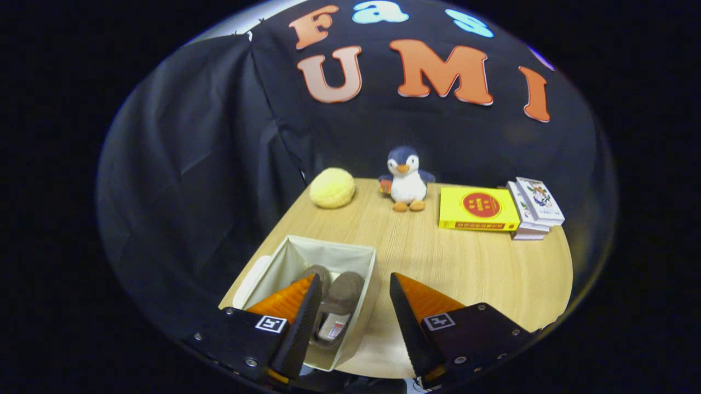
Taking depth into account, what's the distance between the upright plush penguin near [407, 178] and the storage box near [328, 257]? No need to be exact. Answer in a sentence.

In the real scene, the upright plush penguin near [407, 178] and the storage box near [328, 257] are separated by 36 centimetres, point to point.

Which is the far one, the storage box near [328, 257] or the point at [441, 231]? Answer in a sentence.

Measured from the camera, the farther of the storage box near [328, 257] and the point at [441, 231] is the point at [441, 231].

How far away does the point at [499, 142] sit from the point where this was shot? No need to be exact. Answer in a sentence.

The distance from the camera to the point at [499, 142] comes out to 49 centimetres.

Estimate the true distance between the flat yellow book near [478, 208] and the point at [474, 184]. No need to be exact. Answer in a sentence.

The flat yellow book near [478, 208] and the point at [474, 184] sit about 29 centimetres from each other.

